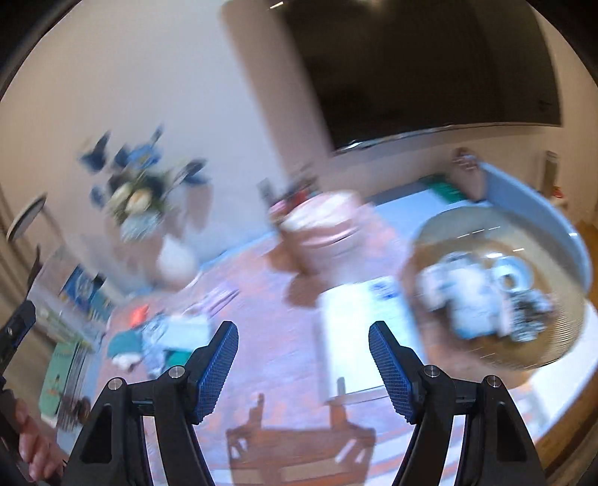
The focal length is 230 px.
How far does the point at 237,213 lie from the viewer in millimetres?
514

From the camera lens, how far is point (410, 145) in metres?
0.452

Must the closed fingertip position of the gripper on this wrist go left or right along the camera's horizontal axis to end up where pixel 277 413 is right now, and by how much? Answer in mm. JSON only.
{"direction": "left", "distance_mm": 31}

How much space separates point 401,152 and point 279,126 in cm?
28.8

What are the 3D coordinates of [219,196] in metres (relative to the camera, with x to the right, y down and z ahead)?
(-0.185, -0.154, 0.480)

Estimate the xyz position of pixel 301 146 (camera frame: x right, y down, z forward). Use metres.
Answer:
(-0.002, -0.247, 0.437)

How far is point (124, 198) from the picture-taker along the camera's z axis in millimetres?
344

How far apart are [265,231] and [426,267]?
397 mm

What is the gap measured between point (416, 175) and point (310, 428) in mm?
578

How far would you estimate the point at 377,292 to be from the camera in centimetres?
25.3

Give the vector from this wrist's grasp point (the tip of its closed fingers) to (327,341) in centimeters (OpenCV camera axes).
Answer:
(2.6, 4.4, 10.6)

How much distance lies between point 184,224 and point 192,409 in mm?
534

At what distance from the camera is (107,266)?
0.527 metres

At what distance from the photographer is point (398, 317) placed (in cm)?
22.0

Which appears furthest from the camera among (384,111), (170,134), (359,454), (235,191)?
(235,191)

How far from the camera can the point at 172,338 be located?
0.299 metres

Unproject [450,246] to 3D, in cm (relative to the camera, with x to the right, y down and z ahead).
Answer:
(22.9, -2.9, 30.3)

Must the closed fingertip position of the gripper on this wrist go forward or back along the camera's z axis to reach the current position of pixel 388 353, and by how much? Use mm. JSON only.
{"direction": "back", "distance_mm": 44}

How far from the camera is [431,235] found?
0.285 metres

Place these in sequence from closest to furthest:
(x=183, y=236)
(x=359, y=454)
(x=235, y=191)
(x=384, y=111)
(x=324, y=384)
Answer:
(x=359, y=454) < (x=324, y=384) < (x=384, y=111) < (x=235, y=191) < (x=183, y=236)

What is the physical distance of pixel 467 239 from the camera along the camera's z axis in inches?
12.24

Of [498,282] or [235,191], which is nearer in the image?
[498,282]

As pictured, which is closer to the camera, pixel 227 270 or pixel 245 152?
pixel 245 152

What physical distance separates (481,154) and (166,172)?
819 mm

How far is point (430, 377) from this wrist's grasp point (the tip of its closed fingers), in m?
0.077

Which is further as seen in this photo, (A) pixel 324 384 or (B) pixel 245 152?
(B) pixel 245 152

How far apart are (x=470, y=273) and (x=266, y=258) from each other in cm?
36.3
